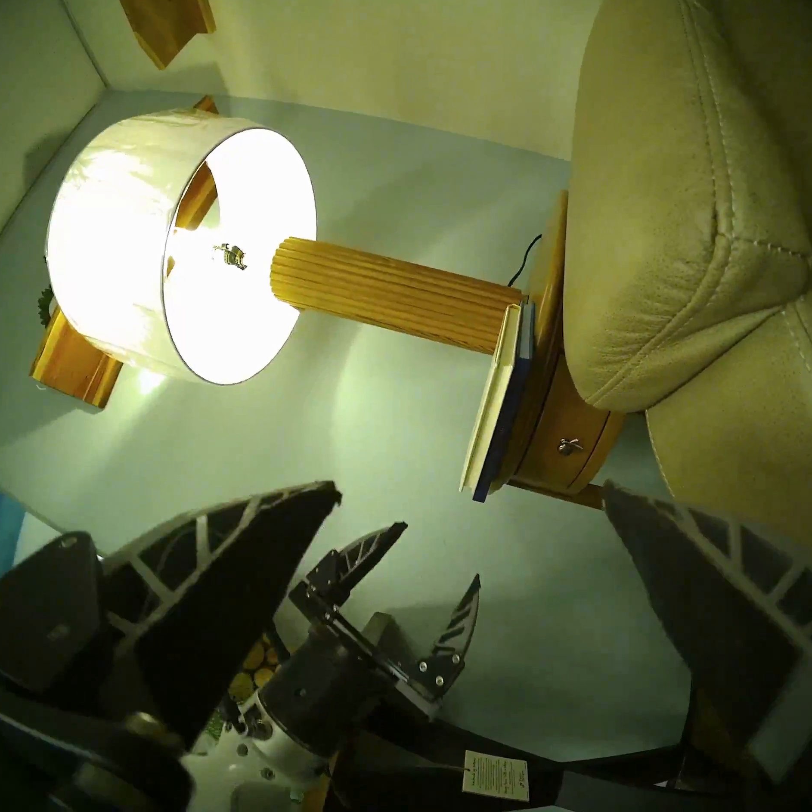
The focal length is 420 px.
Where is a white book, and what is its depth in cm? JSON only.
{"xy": [502, 365], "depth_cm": 42.6}
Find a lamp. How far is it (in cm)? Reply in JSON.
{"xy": [116, 232], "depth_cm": 49.8}
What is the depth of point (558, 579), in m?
0.906
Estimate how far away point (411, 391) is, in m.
1.032
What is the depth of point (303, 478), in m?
0.943
